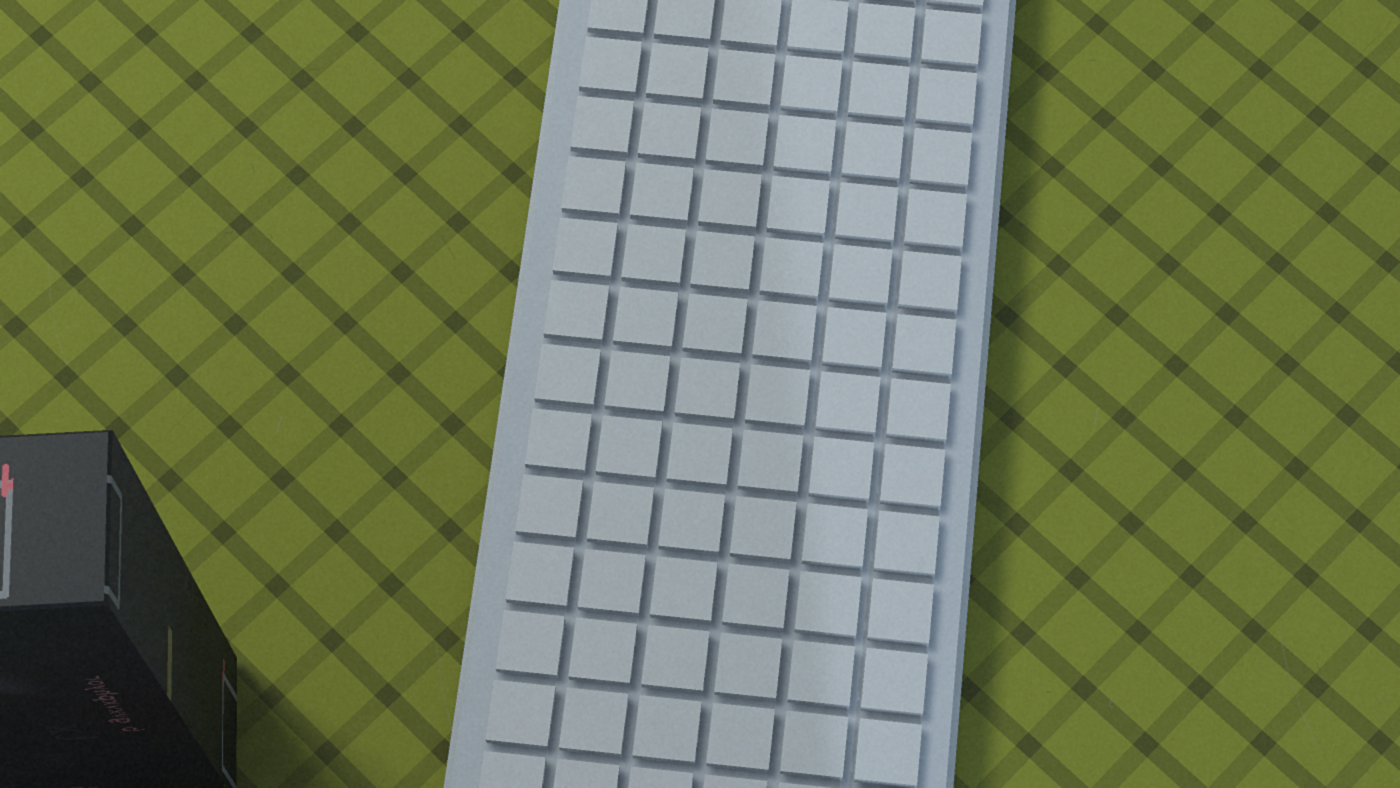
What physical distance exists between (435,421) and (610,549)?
67 mm

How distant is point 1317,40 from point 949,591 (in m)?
0.207

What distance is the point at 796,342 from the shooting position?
0.778m

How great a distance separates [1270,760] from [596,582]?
0.599 ft

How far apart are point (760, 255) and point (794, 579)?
9.4 cm

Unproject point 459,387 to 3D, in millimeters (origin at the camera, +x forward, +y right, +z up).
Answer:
(794, -66, 2)

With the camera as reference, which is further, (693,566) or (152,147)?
(152,147)

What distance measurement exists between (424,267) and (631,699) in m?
0.144

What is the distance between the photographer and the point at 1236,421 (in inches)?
31.03

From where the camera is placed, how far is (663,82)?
80.8 cm

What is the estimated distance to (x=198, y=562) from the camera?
775 mm

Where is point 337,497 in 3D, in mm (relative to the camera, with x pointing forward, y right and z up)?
(782, -99, -28)

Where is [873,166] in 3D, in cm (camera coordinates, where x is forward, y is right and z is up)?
(79.8, 4.8, 6.3)

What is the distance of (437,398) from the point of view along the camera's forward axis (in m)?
0.793

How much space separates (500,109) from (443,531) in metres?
0.129

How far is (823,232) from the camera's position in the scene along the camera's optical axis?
31.11 inches

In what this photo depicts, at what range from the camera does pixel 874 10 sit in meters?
0.816

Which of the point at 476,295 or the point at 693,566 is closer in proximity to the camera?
the point at 693,566

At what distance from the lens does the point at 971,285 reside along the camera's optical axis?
2.582 feet

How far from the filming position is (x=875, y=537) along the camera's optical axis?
76.0 cm

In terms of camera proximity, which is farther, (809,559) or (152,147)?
(152,147)
